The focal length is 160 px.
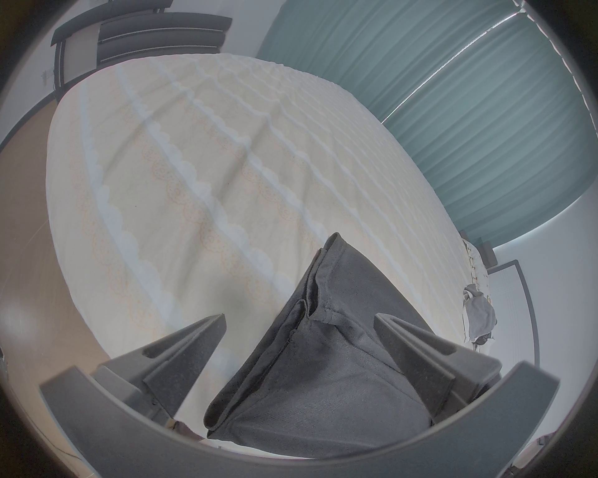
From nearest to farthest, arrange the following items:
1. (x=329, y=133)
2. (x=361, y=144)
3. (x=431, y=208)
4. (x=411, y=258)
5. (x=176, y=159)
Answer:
(x=176, y=159), (x=411, y=258), (x=329, y=133), (x=361, y=144), (x=431, y=208)

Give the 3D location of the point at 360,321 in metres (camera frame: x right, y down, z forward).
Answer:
(0.061, 0.080, 0.142)

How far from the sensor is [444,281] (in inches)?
14.22

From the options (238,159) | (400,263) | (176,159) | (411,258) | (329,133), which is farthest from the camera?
(329,133)

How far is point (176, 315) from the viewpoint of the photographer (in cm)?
8.7

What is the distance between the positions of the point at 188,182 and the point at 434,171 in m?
1.736

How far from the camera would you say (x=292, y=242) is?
0.156 metres

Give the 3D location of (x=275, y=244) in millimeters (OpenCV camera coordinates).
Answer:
(-21, 5, 147)

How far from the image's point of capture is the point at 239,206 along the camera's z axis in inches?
5.57

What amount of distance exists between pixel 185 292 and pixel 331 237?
0.470 feet

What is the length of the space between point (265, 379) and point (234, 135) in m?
0.240

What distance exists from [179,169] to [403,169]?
72.7cm

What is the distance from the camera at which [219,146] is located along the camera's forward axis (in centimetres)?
15.1

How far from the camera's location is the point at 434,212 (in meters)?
0.595

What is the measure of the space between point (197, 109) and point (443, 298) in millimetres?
628

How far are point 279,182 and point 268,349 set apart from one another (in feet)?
0.530

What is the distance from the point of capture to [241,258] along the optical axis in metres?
0.126

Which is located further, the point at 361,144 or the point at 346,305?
the point at 361,144

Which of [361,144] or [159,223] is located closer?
[159,223]

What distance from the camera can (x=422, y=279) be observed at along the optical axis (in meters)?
0.278

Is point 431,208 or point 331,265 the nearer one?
point 331,265

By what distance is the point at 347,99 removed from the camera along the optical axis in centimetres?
66.6

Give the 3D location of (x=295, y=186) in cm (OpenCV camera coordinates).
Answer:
(-0.4, -6.3, 18.7)
